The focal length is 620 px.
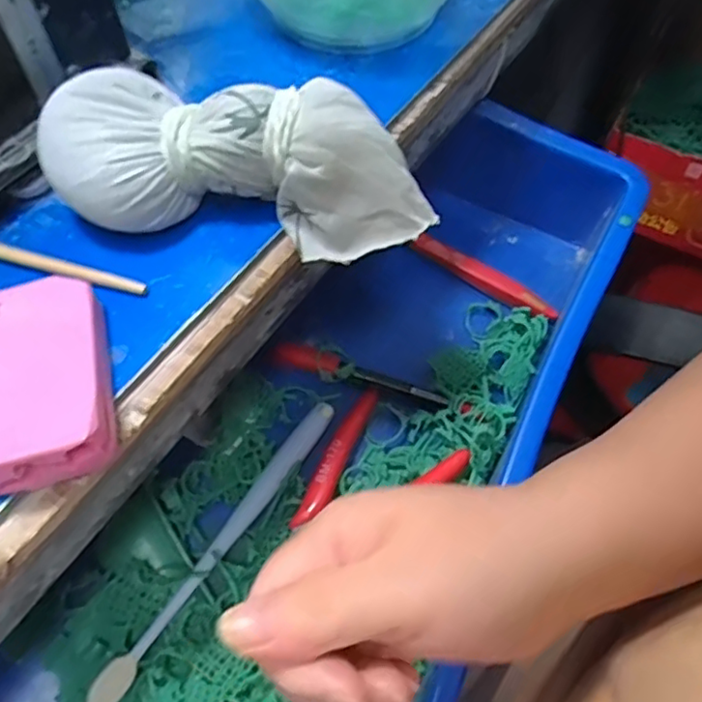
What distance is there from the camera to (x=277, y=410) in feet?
1.21

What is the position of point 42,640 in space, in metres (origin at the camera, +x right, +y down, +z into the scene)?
(-0.148, 0.138, 0.300)

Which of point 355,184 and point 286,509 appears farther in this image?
point 286,509

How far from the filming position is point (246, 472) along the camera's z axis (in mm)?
342

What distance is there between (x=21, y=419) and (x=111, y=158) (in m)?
0.10

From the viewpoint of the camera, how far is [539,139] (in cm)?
37.8

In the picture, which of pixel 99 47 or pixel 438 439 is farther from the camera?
pixel 438 439

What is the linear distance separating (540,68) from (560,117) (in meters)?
0.09

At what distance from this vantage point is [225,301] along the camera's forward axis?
245 mm

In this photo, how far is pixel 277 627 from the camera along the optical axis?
171 millimetres

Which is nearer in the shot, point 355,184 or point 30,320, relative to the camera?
point 30,320

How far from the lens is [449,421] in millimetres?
363

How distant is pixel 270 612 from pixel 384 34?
0.877ft

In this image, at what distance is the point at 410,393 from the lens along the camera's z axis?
37.4 centimetres

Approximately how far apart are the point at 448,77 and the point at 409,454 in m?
0.20

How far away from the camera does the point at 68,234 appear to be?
0.26 metres

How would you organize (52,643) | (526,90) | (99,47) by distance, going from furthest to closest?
(526,90) → (52,643) → (99,47)

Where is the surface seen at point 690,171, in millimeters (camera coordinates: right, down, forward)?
(300, -158, 547)

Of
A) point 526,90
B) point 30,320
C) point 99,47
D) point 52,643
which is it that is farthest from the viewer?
point 526,90

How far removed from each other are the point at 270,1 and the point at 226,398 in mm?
210

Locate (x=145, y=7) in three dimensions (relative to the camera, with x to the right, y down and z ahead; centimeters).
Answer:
(-10.8, -18.1, 33.3)

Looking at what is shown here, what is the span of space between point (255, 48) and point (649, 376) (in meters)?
0.31

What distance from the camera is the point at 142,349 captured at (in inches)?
9.08
